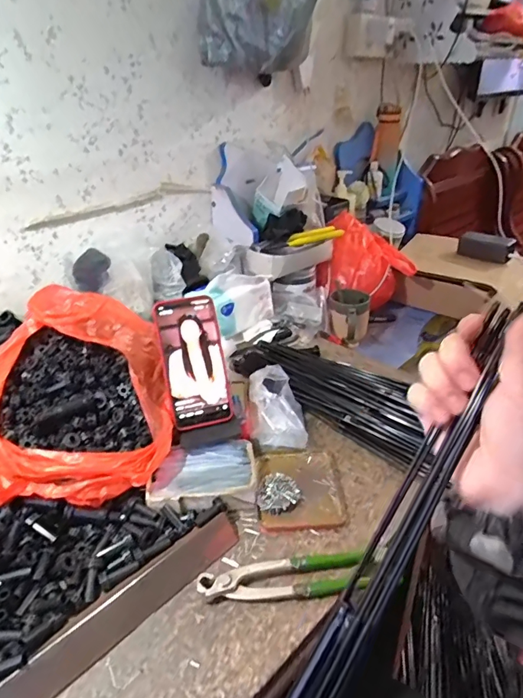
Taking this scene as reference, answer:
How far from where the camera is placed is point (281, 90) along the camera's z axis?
1020mm

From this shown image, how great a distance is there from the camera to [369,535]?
1.667 ft

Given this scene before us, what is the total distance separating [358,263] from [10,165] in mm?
677

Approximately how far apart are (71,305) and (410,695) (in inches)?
25.55

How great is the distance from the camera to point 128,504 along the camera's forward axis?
514 millimetres

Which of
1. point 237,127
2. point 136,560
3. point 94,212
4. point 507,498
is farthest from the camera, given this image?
point 237,127

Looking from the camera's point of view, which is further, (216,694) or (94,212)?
(94,212)

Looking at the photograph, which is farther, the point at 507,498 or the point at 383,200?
the point at 383,200

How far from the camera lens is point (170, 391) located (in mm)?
572

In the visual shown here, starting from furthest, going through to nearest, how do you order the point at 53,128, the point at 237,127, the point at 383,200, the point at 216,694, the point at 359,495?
the point at 383,200 > the point at 237,127 > the point at 53,128 > the point at 359,495 > the point at 216,694

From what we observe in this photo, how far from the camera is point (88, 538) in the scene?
19.42 inches

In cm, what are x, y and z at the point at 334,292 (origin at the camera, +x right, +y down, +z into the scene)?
(15.4, -11.8, 93.9)

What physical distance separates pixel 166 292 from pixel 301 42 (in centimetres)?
60.9

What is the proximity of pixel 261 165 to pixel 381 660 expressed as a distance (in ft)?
3.160

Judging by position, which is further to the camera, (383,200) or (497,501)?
(383,200)

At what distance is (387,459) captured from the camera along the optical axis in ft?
1.965

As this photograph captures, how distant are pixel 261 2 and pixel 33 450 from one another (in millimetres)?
799

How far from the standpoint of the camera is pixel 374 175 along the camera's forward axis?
134.3cm

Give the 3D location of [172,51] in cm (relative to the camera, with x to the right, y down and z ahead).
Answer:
(-15.8, -52.6, 79.2)

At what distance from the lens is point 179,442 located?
1.878 ft

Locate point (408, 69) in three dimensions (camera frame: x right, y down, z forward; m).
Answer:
(0.399, -0.758, 1.220)

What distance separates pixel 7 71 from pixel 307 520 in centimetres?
74.1

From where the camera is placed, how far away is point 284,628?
42.1 cm
